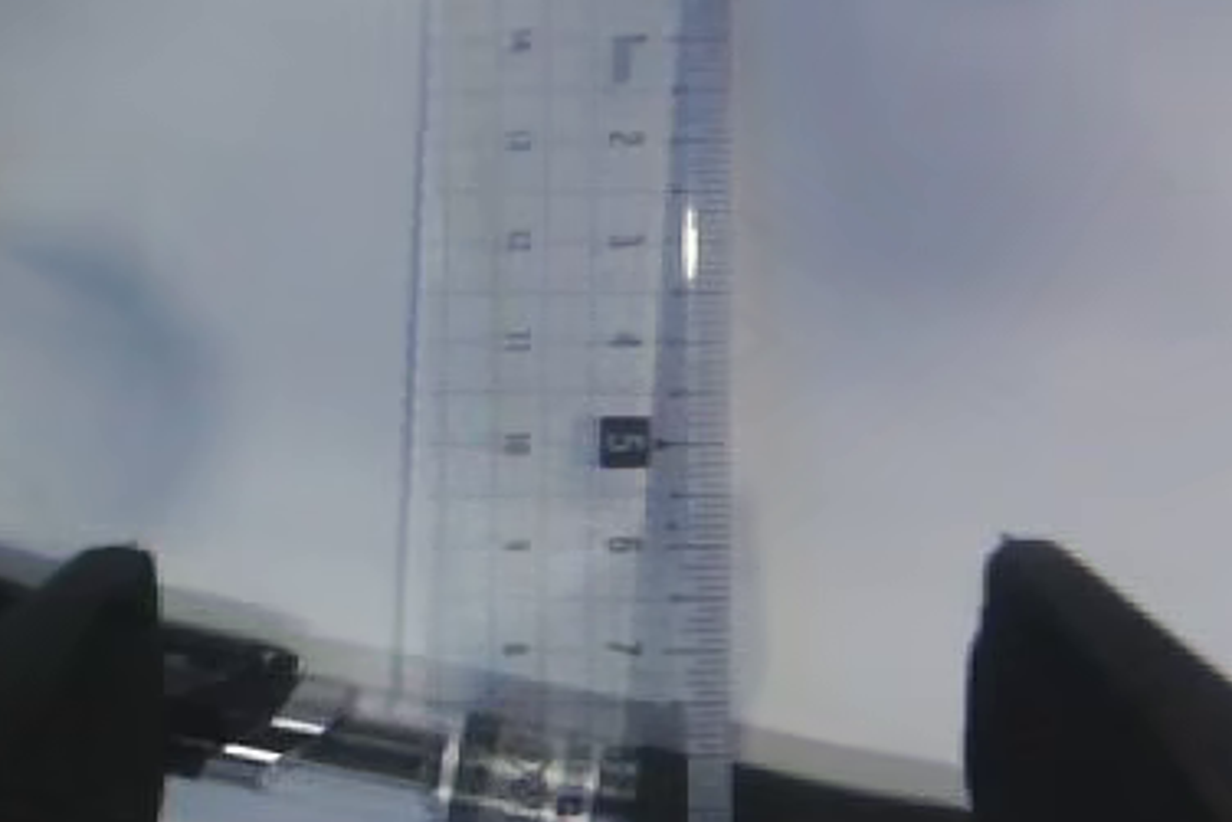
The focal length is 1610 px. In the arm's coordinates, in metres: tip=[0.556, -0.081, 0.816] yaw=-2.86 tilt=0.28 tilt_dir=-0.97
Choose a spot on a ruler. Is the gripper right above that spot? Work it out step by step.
Ruler: at (565, 558)
Going straight down, the gripper lands at: (595, 505)
Offset right in the image ~ -0.004 m
Offset up in the image ~ -0.005 m
Image right, in the arm's axes = (cos(yaw), sin(yaw)) = (cos(-2.86), sin(-2.86)) = (-0.961, -0.278)
Image up, in the arm's axes = (-sin(yaw), cos(yaw)) = (0.278, -0.961)
Move = offset right * image right + offset up * image up = -0.004 * (-0.961, -0.278) + (-0.005) * (0.278, -0.961) = (0.002, 0.006) m
Goal = tip + move = (0.556, -0.081) + (0.002, 0.006) = (0.558, -0.075) m
Distance to move = sqrt(0.002**2 + 0.006**2) = 0.006 m
Lined up (within 0.02 m)? 0.006 < 0.02, so yes
